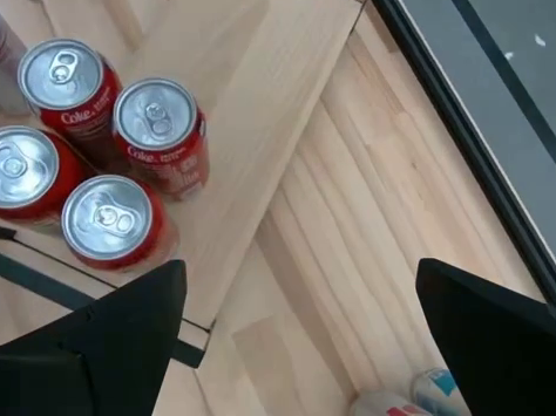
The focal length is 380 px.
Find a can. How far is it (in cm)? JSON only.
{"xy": [160, 121], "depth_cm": 25.7}
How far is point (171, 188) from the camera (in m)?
0.32
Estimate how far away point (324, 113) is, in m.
0.46
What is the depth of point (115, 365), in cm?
6.8
